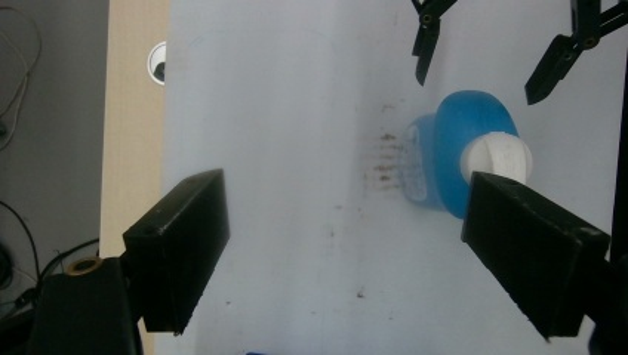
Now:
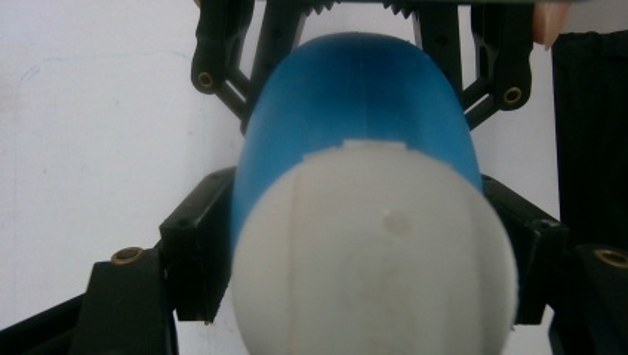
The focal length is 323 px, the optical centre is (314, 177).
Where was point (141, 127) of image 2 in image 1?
[283, 90]
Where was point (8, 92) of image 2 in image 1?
[179, 55]
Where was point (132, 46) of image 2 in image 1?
[280, 24]
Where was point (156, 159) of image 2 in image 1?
[294, 116]
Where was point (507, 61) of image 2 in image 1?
moved
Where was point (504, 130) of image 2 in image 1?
[579, 114]
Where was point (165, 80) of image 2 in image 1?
[305, 54]
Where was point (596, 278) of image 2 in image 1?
on the gripper
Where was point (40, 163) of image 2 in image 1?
[201, 113]
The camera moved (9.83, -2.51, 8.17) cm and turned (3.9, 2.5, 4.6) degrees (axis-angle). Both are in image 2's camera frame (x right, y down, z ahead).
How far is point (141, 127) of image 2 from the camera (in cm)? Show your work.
In image 1: (283, 90)
Lens distortion: small
Without the rotation = (283, 90) rotated by (-3.9, -2.5, -4.6) degrees = (263, 116)
Disparity in x = 263 − 141 = 122 px
Pixels from centre = 263 − 314 = -51 px
Depth = (focal length × move right − pixels from centre × move ahead) / disparity = (323 × 9.83 − (-51) × 8.17) / 122 = (3175.09 − (-416.67)) / 122 = 3591.76 / 122 = 29.4 cm
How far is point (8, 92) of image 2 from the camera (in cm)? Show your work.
In image 1: (179, 55)
Lens distortion: small
Without the rotation = (179, 55) rotated by (-3.9, -2.5, -4.6) degrees = (157, 89)
Disparity in x = 157 − 8 = 149 px
Pixels from centre = 157 − 314 = -157 px
Depth = (focal length × move right − pixels from centre × move ahead) / disparity = (323 × 9.83 − (-157) × 8.17) / 149 = (3175.09 − (-1282.69)) / 149 = 4457.78 / 149 = 29.9 cm
